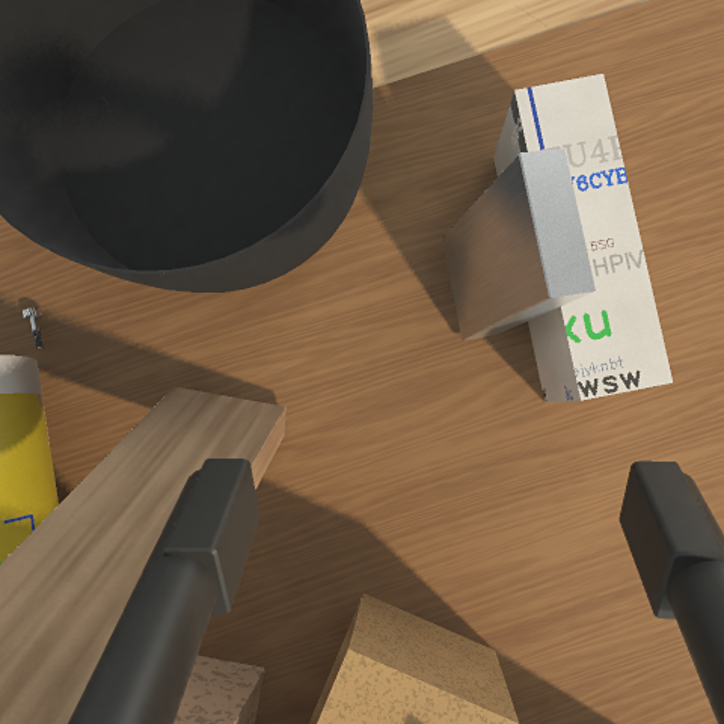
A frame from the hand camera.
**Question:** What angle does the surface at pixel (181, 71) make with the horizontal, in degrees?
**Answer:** About 0°

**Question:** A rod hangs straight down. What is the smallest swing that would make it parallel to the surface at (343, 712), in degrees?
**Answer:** About 90°

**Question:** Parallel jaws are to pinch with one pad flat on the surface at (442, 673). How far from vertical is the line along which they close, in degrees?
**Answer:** About 90°

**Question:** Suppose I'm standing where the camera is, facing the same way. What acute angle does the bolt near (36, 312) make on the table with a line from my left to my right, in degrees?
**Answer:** About 75°

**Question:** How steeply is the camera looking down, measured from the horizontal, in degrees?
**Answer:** About 84°

